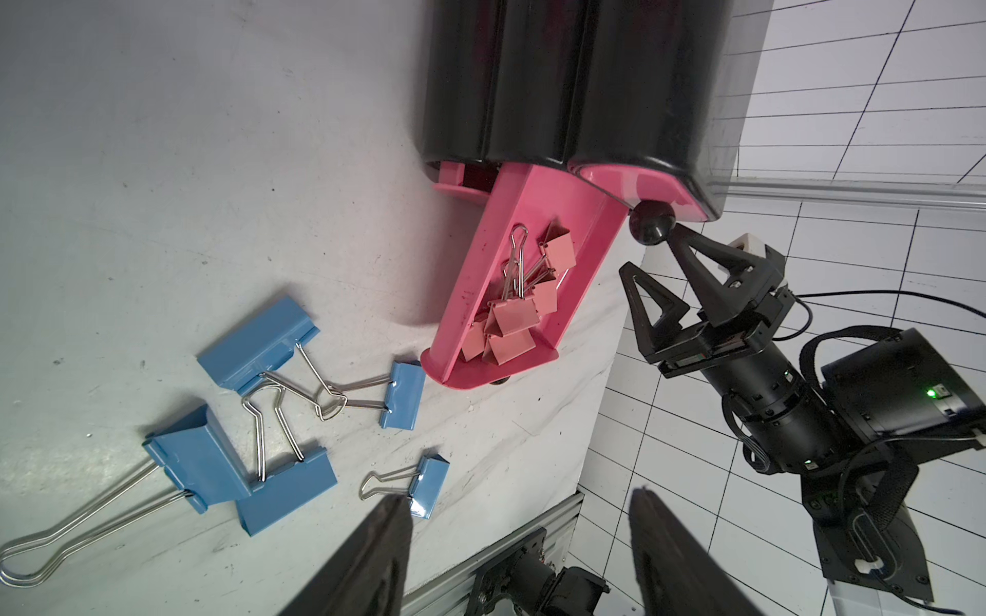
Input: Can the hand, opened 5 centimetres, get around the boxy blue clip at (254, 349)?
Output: Yep.
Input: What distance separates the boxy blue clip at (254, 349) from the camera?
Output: 7 inches.
